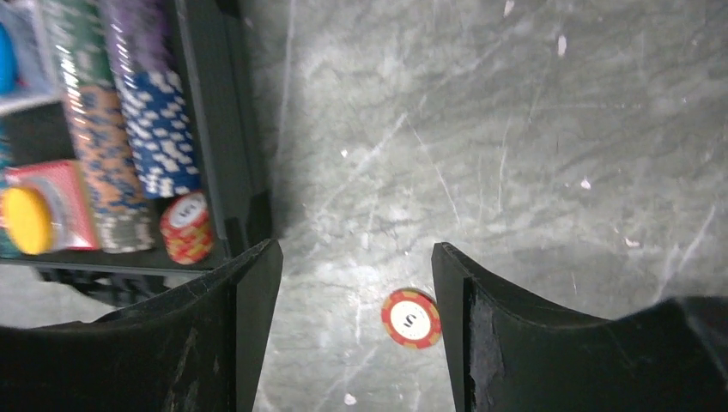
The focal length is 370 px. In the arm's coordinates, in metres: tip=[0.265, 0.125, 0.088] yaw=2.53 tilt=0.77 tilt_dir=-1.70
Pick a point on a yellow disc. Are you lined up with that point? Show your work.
Yellow disc: pixel (26, 212)
Spot straight below the gripper: (418, 210)
Offset right in the picture: about -0.261 m
Offset up in the picture: about -0.009 m
Picture right, in the arm's axes = (cos(yaw), sin(yaw)) = (cos(2.53), sin(2.53)) = (-0.819, 0.574)
Picture up, in the arm's axes = (-sin(yaw), cos(yaw)) = (-0.574, -0.819)
Move = offset right * picture right + offset up * picture up = -0.261 * (-0.819, 0.574) + (-0.009) * (-0.574, -0.819) = (0.219, -0.142) m
Goal = tip + move = (0.265, 0.125) + (0.219, -0.142) = (0.484, -0.017) m
Length of the move = sqrt(0.219^2 + (-0.142)^2) = 0.261 m
Lined up (within 0.02 m)? 0.261 >= 0.02, so no
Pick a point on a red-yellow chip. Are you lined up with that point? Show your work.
Red-yellow chip: pixel (410, 315)
Spot straight below the gripper: (418, 210)
Offset right in the picture: about -0.003 m
Offset up in the picture: about -0.068 m
Picture right, in the arm's axes = (cos(yaw), sin(yaw)) = (cos(2.53), sin(2.53)) = (-0.819, 0.574)
Picture up, in the arm's axes = (-sin(yaw), cos(yaw)) = (-0.574, -0.819)
Move = offset right * picture right + offset up * picture up = -0.003 * (-0.819, 0.574) + (-0.068) * (-0.574, -0.819) = (0.041, 0.054) m
Goal = tip + move = (0.265, 0.125) + (0.041, 0.054) = (0.306, 0.179) m
Length of the move = sqrt(0.041^2 + 0.054^2) = 0.068 m
Lined up (within 0.02 m)? 0.068 >= 0.02, so no
